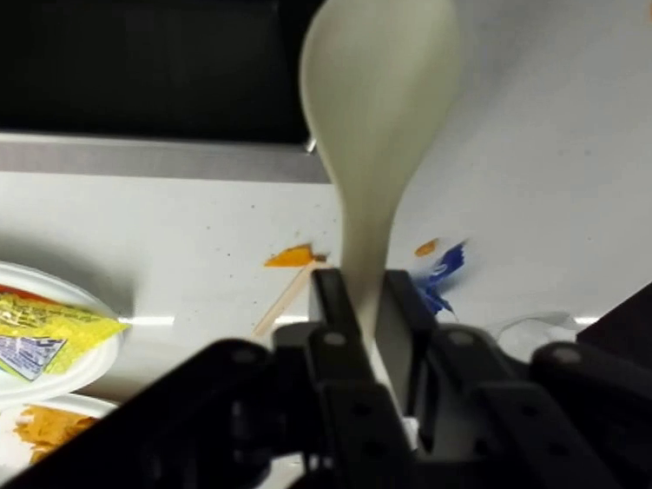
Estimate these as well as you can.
- Distance (the pale countertop at [593, 161], the blue wrapper at [444, 273]): 7.8 centimetres
- additional distance the blue wrapper at [444, 273] beyond the cream-white plastic spoon at [383, 64]: 14.6 centimetres
- the thin stick at [284, 303] depth from viewpoint: 31.4 centimetres
- depth to the pale countertop at [593, 161]: 25.8 centimetres
- camera depth of the spot at [348, 266]: 16.7 centimetres
- the spot at [16, 458] z-depth: 43.5 centimetres
- camera depth of the spot at [196, 120]: 20.0 centimetres
- the spot at [42, 210] distance from lens: 22.0 centimetres
